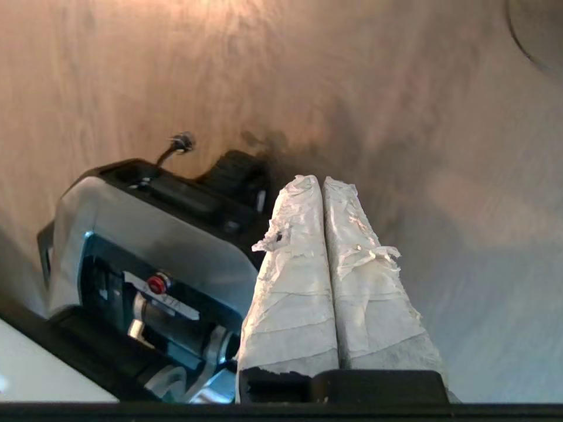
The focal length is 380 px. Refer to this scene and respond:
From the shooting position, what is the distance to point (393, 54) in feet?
1.670

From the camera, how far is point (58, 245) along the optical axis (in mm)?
555

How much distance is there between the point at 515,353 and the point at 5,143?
1.227 meters

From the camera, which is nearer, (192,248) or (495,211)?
(192,248)

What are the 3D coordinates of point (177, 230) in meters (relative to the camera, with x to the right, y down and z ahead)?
(-0.125, 0.023, 0.454)

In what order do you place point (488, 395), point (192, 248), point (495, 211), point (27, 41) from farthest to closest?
point (27, 41) → point (488, 395) → point (495, 211) → point (192, 248)

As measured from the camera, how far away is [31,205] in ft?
3.423

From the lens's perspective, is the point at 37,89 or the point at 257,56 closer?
the point at 257,56

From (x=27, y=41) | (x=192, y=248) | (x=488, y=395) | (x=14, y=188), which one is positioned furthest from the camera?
(x=14, y=188)

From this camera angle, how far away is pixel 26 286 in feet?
4.101

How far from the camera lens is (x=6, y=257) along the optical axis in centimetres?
122.7

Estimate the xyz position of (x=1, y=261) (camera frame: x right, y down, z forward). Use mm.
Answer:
(-929, 166, 1255)

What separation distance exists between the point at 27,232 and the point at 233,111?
838mm

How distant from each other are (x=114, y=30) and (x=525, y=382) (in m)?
0.939

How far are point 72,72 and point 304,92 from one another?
517 mm

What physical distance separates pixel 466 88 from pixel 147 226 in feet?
1.460

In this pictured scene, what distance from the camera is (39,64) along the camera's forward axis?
2.675ft

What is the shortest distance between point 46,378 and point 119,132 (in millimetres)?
592

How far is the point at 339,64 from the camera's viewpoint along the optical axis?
1.790 ft

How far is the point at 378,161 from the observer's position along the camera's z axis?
57.6cm

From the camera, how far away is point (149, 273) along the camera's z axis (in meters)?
0.509

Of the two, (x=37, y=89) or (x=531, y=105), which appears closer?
(x=531, y=105)

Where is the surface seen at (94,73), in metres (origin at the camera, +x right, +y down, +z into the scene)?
(-0.374, -0.275, 0.759)
